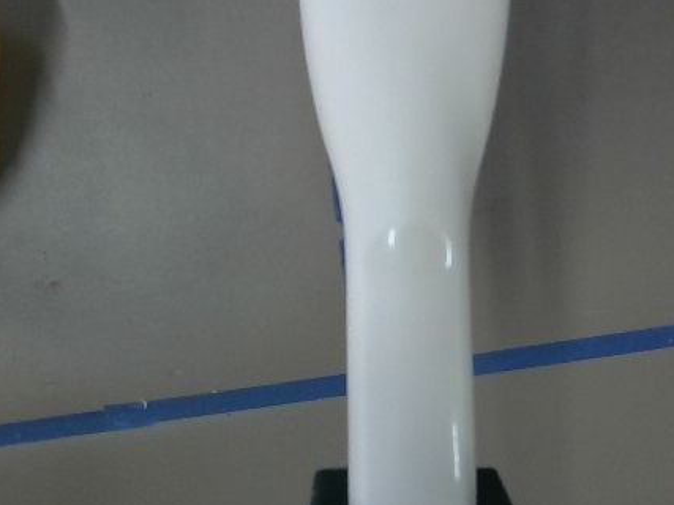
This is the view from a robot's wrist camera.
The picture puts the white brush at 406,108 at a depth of 13.4 cm.
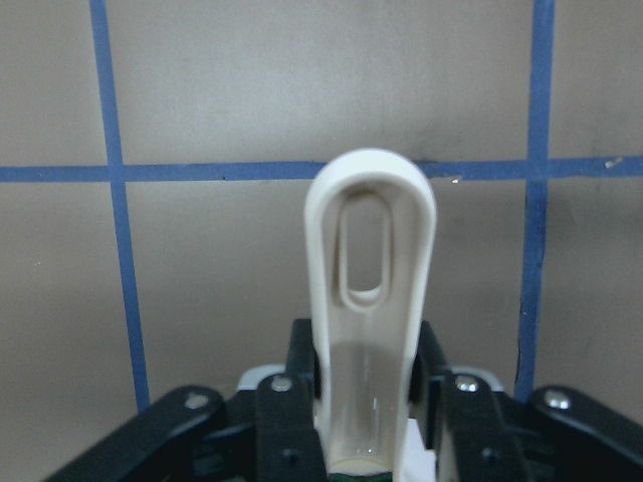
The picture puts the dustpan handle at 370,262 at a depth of 25.8 cm.
